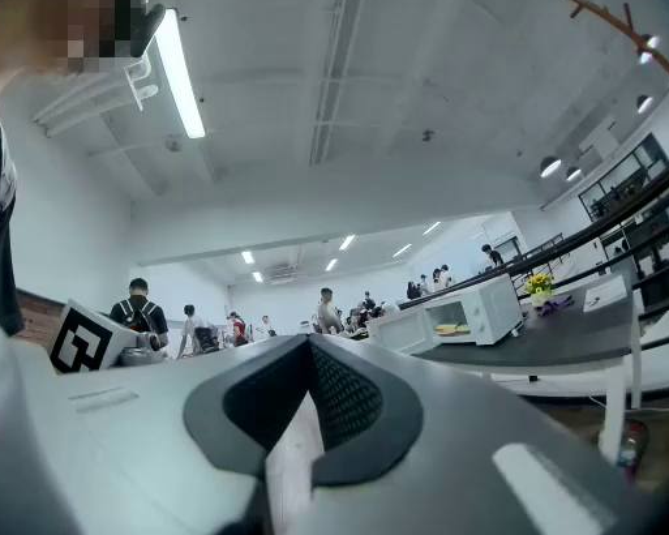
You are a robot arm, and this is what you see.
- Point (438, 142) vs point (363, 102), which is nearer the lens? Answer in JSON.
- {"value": "point (363, 102)"}
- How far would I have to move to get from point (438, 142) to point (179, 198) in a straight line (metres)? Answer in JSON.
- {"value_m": 4.5}
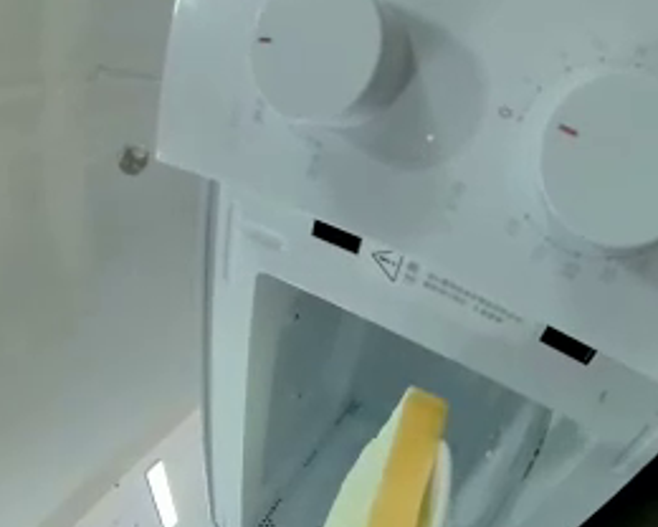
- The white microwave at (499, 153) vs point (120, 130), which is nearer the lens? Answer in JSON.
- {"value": "white microwave at (499, 153)"}
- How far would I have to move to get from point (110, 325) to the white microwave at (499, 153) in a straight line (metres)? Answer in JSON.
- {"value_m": 2.8}
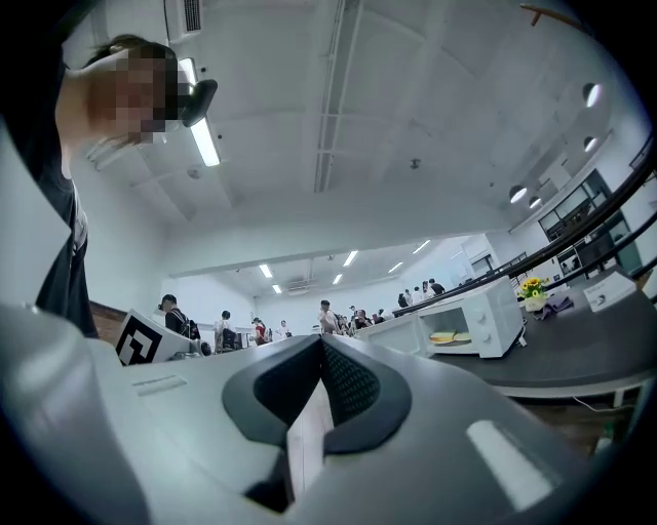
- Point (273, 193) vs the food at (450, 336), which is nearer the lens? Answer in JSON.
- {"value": "food at (450, 336)"}
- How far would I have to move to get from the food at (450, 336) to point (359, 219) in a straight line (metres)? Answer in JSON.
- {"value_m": 2.4}
